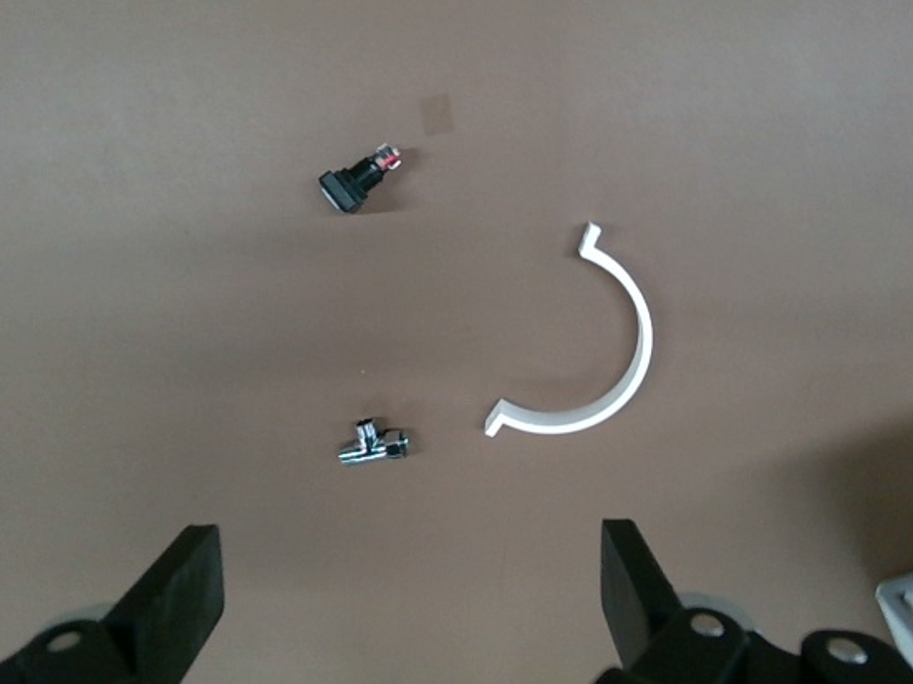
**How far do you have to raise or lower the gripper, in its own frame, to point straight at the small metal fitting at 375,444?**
You'd move 0.102 m down.

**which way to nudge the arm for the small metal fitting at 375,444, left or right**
For the small metal fitting at 375,444, it's left.

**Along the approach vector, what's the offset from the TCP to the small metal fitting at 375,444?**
0.384 m from the fingertips.

